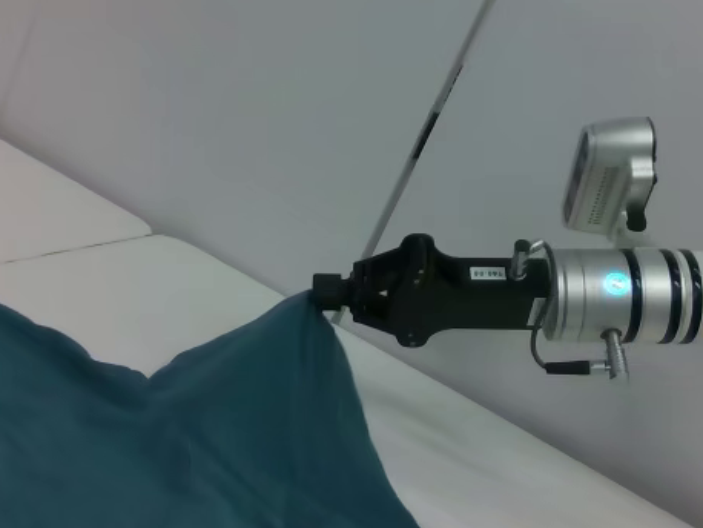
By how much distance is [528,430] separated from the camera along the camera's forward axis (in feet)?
2.585

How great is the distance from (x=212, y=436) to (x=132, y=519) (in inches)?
3.46

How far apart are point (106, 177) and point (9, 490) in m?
0.503

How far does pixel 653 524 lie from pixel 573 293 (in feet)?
0.888

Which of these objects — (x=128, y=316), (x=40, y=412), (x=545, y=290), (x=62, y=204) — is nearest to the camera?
(x=40, y=412)

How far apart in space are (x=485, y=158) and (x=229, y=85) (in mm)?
233

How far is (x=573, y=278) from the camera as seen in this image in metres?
0.537

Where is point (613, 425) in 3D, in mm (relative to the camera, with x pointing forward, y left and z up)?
(769, -211, -131)

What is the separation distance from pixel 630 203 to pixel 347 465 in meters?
0.229

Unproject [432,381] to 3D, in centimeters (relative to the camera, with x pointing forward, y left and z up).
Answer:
(79.6, -6.8, -10.0)

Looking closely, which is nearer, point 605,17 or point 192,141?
point 605,17

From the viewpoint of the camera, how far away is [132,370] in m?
0.528

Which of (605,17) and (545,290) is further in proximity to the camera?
(605,17)

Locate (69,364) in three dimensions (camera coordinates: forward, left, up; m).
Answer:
(0.504, 0.152, -0.054)

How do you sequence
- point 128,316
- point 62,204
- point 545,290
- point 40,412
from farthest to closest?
point 62,204, point 128,316, point 545,290, point 40,412

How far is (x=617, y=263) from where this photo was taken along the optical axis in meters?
0.543

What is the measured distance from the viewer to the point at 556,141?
730mm

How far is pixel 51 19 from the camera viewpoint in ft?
2.795

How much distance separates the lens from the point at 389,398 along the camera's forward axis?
715 millimetres

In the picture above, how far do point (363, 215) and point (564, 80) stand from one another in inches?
7.72

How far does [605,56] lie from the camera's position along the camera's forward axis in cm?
70.6

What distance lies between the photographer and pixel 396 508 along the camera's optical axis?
19.95 inches

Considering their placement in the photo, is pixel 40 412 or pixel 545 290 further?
pixel 545 290
